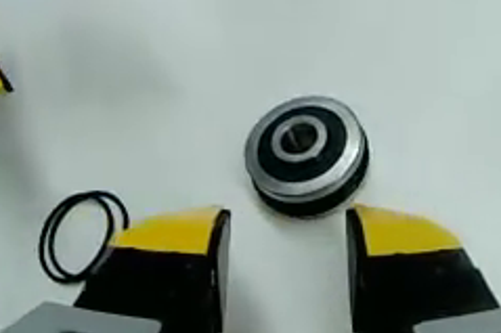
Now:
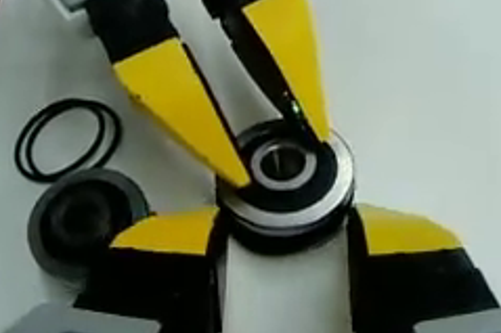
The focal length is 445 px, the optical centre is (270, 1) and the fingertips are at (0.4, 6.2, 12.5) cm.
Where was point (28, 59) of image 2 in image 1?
[21, 164]
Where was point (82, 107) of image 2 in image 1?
[86, 200]
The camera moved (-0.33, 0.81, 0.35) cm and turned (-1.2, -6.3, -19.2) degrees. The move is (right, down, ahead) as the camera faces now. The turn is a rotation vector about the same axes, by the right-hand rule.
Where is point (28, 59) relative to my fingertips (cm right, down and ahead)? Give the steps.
Match in image 1: (21, 164)
Lens distortion: too large to triangulate
Depth by eye ≈ 21.3 cm
Right of the camera ≈ -13.0 cm
Down from the camera ≈ 3.1 cm
Offset = (right, down, depth) - fingertips = (-13.0, 3.1, 21.3) - (0.4, 6.2, 12.5) = (-13.4, -3.1, 8.8) cm
Between the fingers? no
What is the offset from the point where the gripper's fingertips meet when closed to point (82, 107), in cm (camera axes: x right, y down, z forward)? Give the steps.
Match in image 1: (86, 200)
Lens distortion: too large to triangulate
Depth by eye ≈ 18.0 cm
Right of the camera ≈ -8.3 cm
Down from the camera ≈ 4.7 cm
Offset = (right, down, depth) - fingertips = (-8.3, 4.7, 18.0) - (0.4, 6.2, 12.5) = (-8.7, -1.5, 5.5) cm
Between the fingers? no
